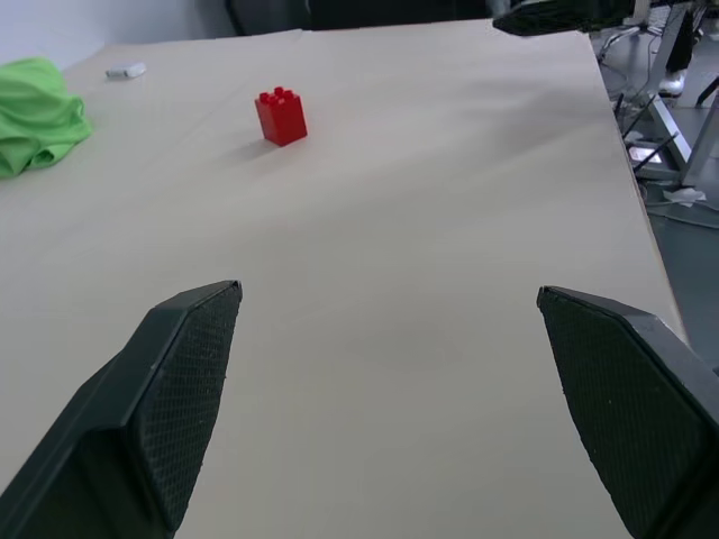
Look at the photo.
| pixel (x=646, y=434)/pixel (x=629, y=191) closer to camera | pixel (x=646, y=434) |
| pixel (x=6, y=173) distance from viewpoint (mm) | 474 |
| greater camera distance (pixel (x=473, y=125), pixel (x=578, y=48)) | pixel (x=578, y=48) |
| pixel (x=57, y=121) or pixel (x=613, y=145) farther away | pixel (x=57, y=121) |
